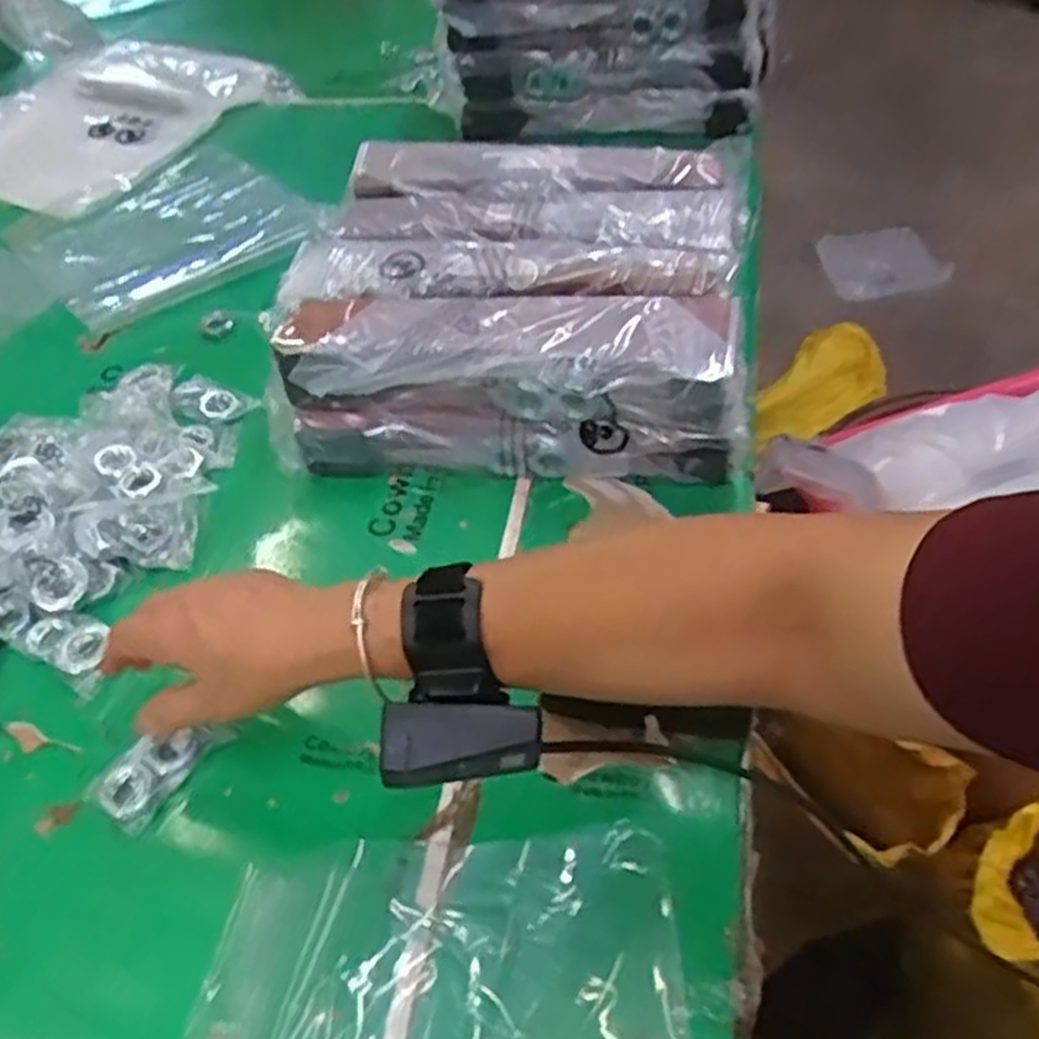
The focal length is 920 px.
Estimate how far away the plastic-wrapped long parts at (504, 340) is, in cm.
62.0
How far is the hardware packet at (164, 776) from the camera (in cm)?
50.3
